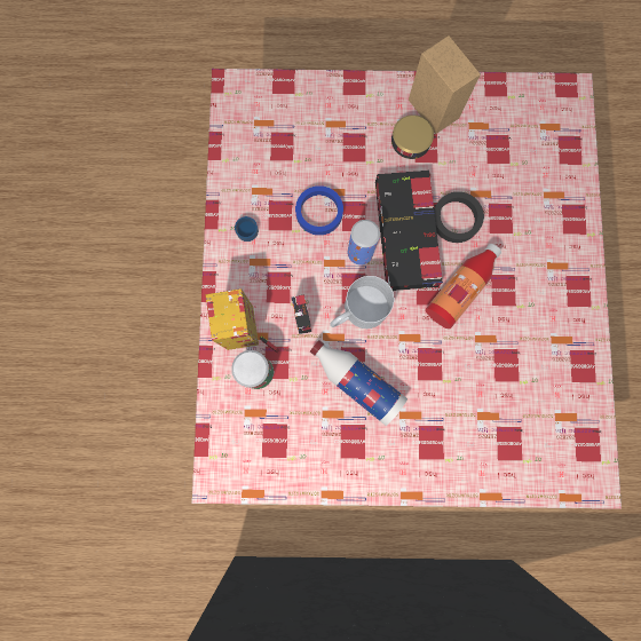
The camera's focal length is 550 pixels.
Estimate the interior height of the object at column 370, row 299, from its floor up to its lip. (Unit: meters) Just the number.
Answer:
0.084
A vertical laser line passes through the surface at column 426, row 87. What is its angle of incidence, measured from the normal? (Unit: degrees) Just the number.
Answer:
90
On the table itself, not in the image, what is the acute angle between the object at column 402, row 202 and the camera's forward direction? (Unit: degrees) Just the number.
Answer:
5
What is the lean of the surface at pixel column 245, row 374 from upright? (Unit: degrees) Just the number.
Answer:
90
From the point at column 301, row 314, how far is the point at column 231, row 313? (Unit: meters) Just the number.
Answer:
0.142
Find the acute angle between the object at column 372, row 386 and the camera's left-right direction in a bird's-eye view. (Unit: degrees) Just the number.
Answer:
39
